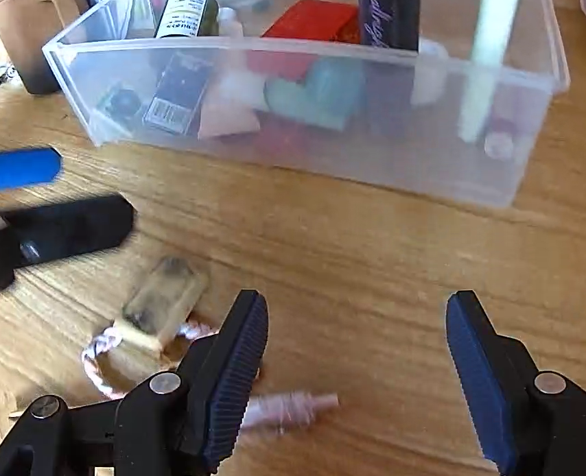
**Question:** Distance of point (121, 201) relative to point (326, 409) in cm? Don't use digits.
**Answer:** Ten centimetres

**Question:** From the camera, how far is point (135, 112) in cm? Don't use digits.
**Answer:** Twenty-two centimetres

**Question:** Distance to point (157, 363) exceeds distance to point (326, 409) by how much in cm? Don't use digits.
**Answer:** Two centimetres

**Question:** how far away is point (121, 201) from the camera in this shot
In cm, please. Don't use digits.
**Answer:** Thirteen centimetres

